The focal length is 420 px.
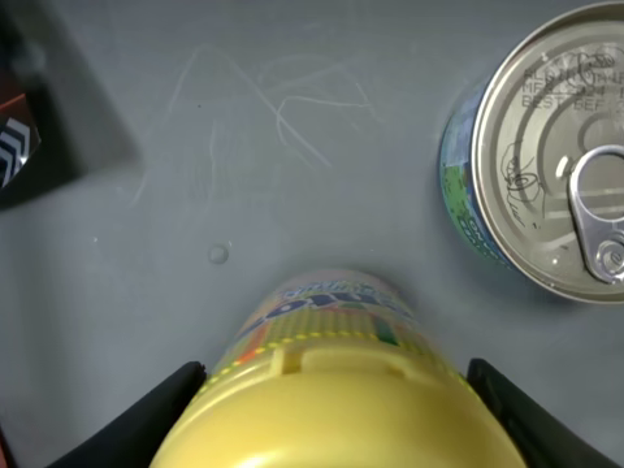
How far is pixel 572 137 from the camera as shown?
10.1 centimetres

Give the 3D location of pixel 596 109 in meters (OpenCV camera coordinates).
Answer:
(0.071, -0.031, 0.100)

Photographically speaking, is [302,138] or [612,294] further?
[302,138]

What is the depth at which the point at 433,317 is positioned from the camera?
0.142m

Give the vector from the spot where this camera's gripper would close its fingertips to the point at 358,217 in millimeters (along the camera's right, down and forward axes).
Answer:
(10, -39, 44)

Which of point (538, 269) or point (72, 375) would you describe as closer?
point (538, 269)

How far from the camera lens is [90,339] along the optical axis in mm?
143

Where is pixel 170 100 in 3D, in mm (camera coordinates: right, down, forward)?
(-44, -42, 136)

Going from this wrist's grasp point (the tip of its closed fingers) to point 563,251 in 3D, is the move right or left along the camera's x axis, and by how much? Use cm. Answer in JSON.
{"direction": "right", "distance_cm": 5.9}

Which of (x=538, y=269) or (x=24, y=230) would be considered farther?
(x=24, y=230)

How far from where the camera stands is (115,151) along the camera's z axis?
0.138m

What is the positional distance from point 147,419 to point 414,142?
0.108 m

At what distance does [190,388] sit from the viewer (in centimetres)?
8.0

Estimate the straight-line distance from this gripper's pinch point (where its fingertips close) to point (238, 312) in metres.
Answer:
0.056

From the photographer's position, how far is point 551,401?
0.143 meters

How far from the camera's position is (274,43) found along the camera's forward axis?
0.437ft

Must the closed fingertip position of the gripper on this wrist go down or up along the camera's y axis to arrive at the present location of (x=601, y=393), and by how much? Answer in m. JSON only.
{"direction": "down", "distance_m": 0.023}

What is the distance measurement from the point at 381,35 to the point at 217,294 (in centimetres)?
9.9

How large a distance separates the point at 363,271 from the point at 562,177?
0.065 meters

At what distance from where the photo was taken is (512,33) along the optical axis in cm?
13.1

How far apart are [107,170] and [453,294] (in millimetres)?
120

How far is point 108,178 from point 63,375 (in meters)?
0.067

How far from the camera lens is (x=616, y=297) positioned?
102 mm

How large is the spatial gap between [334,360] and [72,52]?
12.9cm

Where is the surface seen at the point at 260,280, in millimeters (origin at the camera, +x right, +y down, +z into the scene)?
(-17, 15, 141)
